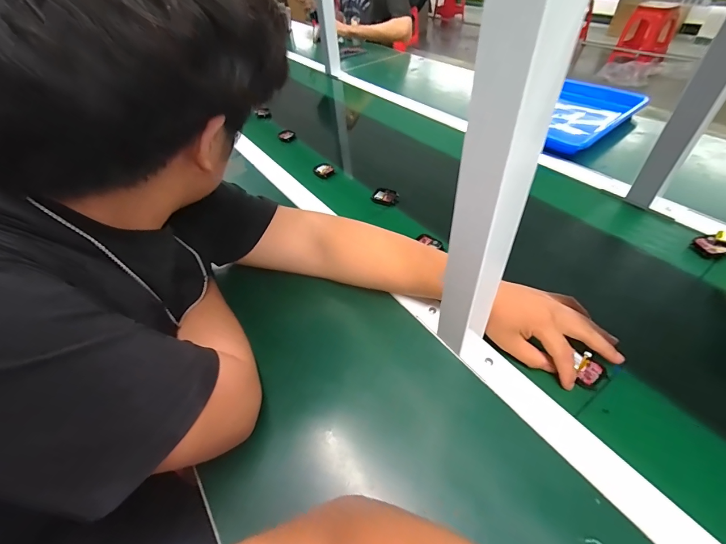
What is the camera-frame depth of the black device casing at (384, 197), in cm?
65.5
